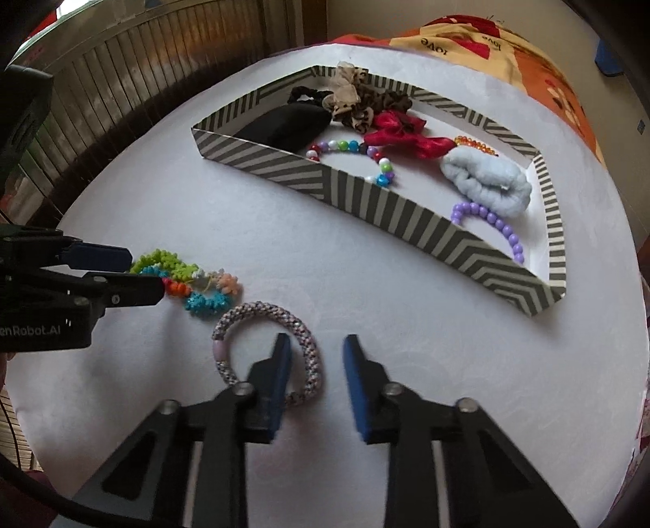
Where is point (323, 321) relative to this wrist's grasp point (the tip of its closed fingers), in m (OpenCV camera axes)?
(0.004, -0.012, 0.008)

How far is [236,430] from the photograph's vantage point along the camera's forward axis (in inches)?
2.36

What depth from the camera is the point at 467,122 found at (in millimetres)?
223

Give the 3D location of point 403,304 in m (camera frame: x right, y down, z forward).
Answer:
(0.053, 0.016, 0.139)

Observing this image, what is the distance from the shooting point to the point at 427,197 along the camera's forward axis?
6.98 inches

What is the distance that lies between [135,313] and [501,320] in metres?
0.251

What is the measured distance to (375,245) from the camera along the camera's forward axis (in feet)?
0.517

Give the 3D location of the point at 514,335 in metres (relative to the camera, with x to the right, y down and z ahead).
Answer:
(0.137, 0.039, 0.125)

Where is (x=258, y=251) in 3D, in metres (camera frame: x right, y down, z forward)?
(-0.036, -0.017, 0.158)

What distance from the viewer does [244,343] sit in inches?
5.18

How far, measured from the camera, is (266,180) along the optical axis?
0.189 m

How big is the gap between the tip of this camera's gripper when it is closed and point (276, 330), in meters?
0.023

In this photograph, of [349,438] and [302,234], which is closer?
[349,438]

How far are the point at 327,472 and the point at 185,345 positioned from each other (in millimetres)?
108

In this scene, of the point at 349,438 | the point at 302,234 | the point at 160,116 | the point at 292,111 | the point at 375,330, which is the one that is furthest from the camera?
the point at 160,116

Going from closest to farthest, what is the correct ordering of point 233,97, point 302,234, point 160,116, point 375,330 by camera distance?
point 375,330
point 302,234
point 233,97
point 160,116

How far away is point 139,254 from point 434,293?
0.217m

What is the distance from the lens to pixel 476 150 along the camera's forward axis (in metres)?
0.159

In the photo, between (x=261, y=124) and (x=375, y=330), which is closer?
(x=375, y=330)

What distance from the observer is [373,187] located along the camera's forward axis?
13.5 centimetres

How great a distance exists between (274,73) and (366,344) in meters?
0.435

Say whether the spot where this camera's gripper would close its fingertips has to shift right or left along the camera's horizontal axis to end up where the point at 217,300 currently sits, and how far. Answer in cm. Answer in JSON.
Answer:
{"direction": "left", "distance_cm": 5.8}

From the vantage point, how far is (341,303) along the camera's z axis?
0.141 meters

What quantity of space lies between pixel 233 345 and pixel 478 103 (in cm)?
40.8

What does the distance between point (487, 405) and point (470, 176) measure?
0.173 metres

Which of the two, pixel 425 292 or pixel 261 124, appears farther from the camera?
pixel 261 124

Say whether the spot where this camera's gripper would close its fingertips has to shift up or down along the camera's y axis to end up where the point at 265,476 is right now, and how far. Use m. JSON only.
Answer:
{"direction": "down", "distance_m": 0.068}
